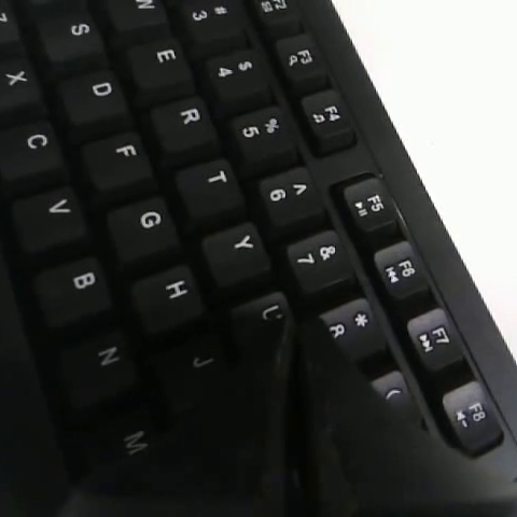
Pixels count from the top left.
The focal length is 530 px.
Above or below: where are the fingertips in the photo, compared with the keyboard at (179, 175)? Below.
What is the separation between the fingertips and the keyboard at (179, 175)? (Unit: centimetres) 5.9 cm.
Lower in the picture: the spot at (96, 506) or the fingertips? The spot at (96, 506).
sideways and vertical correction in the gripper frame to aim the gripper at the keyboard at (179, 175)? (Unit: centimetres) Left: 2.9 cm, up: 4.1 cm.
